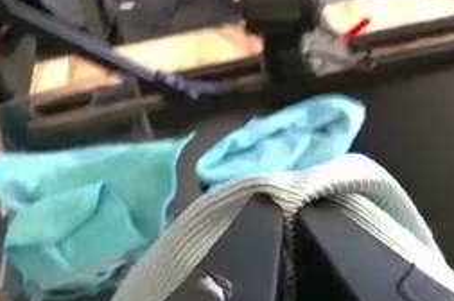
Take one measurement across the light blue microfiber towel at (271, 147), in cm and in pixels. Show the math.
Real span ≈ 19.9 cm
Endpoints: (197, 175), (365, 112)
Apparent span = √((365 - 197)² + (175 - 112)²) = 179 px
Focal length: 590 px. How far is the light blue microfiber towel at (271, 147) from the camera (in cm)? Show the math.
Depth = focal length · real span / apparent span = 590 · 19.9 / 179 = 65.6 cm
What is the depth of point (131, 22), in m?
2.37
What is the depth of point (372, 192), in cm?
10.7
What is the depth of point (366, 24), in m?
0.82
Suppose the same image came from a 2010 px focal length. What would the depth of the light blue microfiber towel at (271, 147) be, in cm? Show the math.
Depth = focal length · real span / apparent span = 2010 · 19.9 / 179 = 223.5 cm
